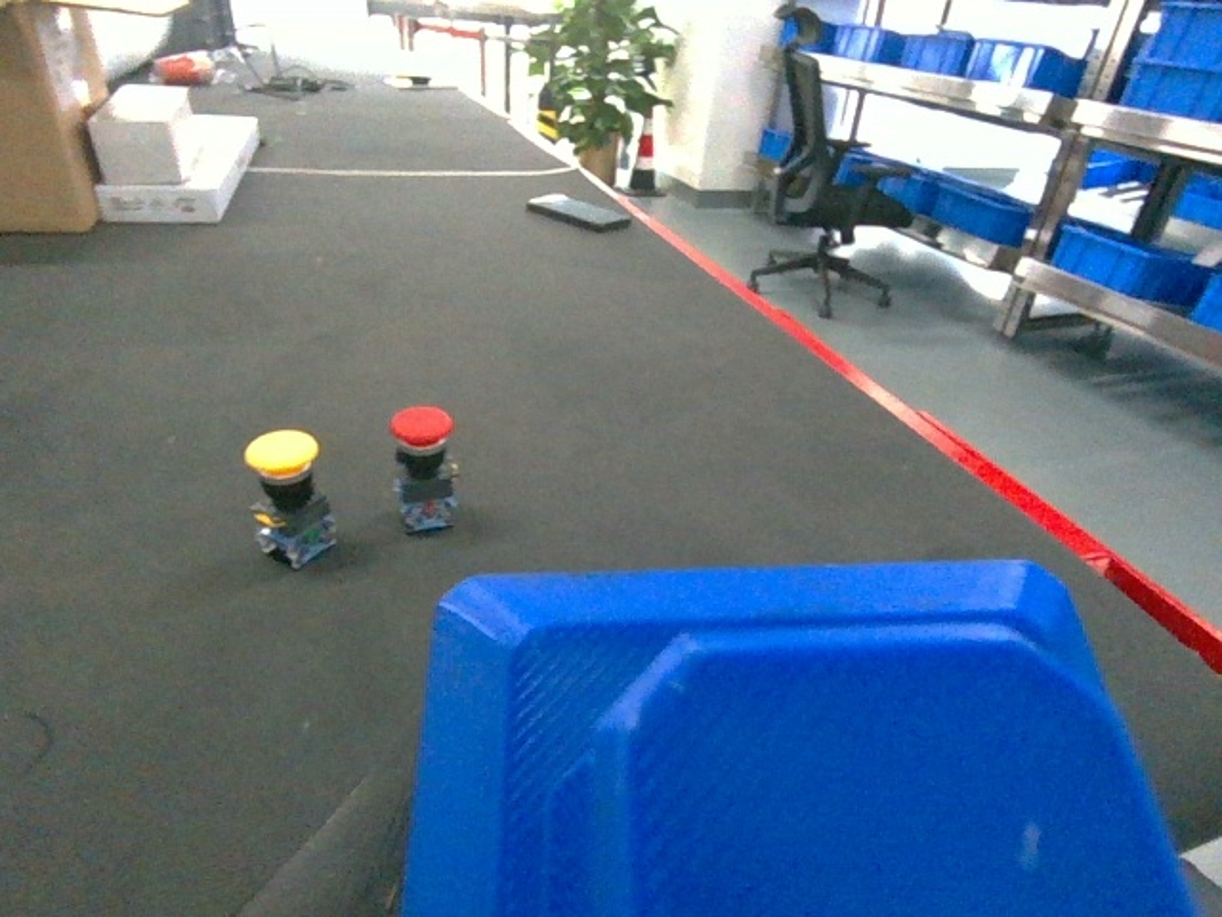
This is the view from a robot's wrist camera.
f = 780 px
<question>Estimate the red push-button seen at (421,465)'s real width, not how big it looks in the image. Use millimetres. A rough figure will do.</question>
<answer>37 mm.</answer>
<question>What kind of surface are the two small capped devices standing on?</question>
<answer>A flat, dark grey surface</answer>
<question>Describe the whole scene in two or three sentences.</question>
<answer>Two push-buttons, one with a yellow cap and one with a red cap, stand on a long dark surface, with a large blue plastic object in the foreground. Further back are white boxes, a cardboard box and a dark flat device that looks like a phone. To the right, past a red edge, are an office chair, a potted plant and metal shelves holding blue bins.</answer>
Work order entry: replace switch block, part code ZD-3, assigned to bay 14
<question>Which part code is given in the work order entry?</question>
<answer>ZD-3</answer>
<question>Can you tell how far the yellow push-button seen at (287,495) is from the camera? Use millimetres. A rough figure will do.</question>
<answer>453 mm.</answer>
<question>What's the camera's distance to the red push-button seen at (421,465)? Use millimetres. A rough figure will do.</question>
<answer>492 mm.</answer>
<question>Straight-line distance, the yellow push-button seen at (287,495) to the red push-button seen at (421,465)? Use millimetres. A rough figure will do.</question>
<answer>81 mm.</answer>
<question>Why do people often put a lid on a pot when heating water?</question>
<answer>A lid keeps heat and steam in, so the water boils sooner.</answer>
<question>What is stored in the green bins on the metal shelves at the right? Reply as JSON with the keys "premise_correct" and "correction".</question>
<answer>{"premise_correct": false, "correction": "The bins on the shelves are blue, not green, and their contents can't be clearly seen."}</answer>
